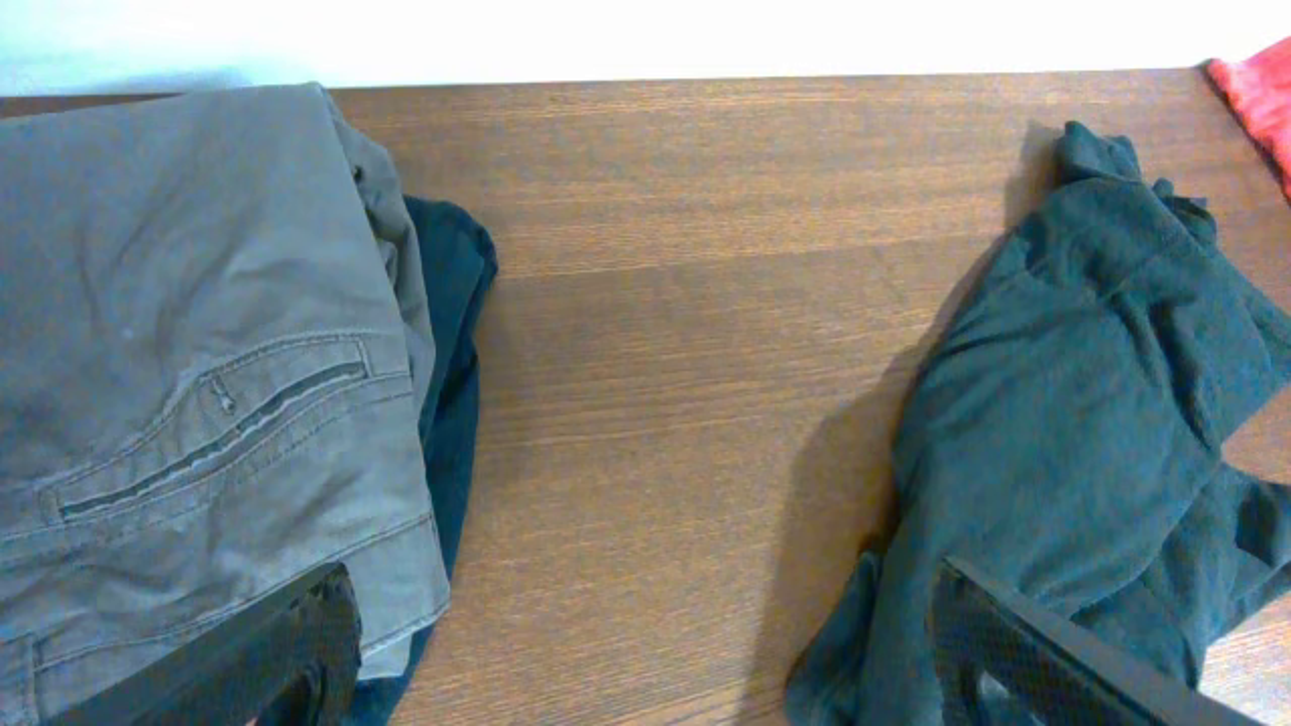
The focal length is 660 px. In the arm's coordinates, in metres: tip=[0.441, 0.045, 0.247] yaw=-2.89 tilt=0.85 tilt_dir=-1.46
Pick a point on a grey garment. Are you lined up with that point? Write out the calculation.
Grey garment: at (216, 364)
Where the gripper would land, going straight down: (561, 617)
Error right in the image ≈ -0.145 m
Error up in the image ≈ 0.089 m
Image right, in the arm's axes = (cos(yaw), sin(yaw)) = (cos(-2.89), sin(-2.89)) = (-0.969, -0.249)
Image up, in the arm's axes = (-sin(yaw), cos(yaw)) = (0.249, -0.969)
Move = error right × image right + error up × image up = -0.145 × (-0.969, -0.249) + 0.089 × (0.249, -0.969) = (0.163, -0.050) m
Goal = tip + move = (0.441, 0.045) + (0.163, -0.050) = (0.604, -0.005) m
Length of the move = √(0.163² + (-0.050)²) = 0.170 m
Lined up (within 0.02 m)? 0.170 ≥ 0.02, so no
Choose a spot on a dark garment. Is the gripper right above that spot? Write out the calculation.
Dark garment: at (1110, 359)
Where the gripper would land, going straight down: (561, 617)
Error right in the image ≈ 0.335 m
Error up in the image ≈ 0.156 m
Image right, in the arm's axes = (cos(yaw), sin(yaw)) = (cos(-2.89), sin(-2.89)) = (-0.969, -0.249)
Image up, in the arm's axes = (-sin(yaw), cos(yaw)) = (0.249, -0.969)
Move = error right × image right + error up × image up = 0.335 × (-0.969, -0.249) + 0.156 × (0.249, -0.969) = (-0.286, -0.235) m
Goal = tip + move = (0.441, 0.045) + (-0.286, -0.235) = (0.155, -0.190) m
Length of the move = √((-0.286)² + (-0.235)²) = 0.370 m
Lined up (within 0.02 m)? 0.370 ≥ 0.02, so no
